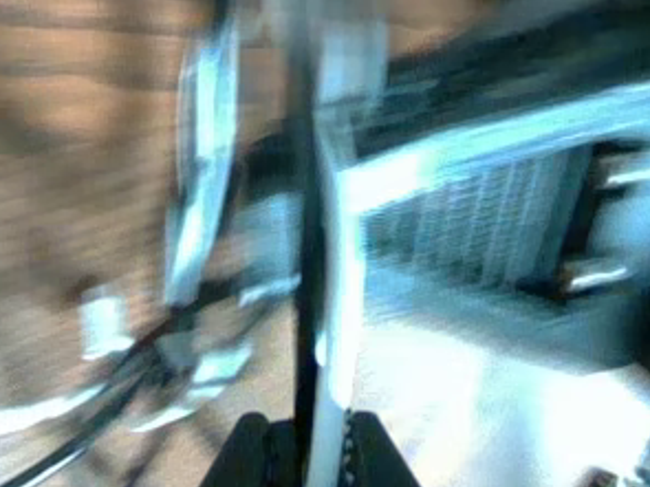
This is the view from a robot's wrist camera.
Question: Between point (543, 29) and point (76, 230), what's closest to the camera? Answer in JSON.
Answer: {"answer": "point (543, 29)"}

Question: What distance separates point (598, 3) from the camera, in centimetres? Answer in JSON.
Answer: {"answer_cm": 12.7}

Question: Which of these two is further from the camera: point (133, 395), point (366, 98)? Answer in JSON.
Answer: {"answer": "point (133, 395)"}

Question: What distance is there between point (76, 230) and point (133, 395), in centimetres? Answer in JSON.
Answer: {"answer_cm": 6.1}

